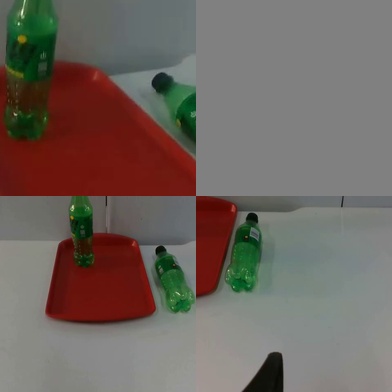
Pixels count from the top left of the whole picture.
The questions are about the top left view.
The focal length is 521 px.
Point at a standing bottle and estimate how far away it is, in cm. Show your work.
Location: (30, 56)
Endpoints: (6, 42), (55, 45)
Apparent span = √((55 - 6)² + (45 - 42)²) = 49 px
True span ≈ 5.6 cm
Depth = focal length × true span / apparent span = 521 × 5.6 / 49 = 59.5 cm
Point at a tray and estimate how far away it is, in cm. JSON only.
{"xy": [117, 184], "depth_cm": 62.0}
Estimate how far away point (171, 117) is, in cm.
72.5
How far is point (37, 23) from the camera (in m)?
0.583
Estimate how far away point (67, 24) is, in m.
0.772
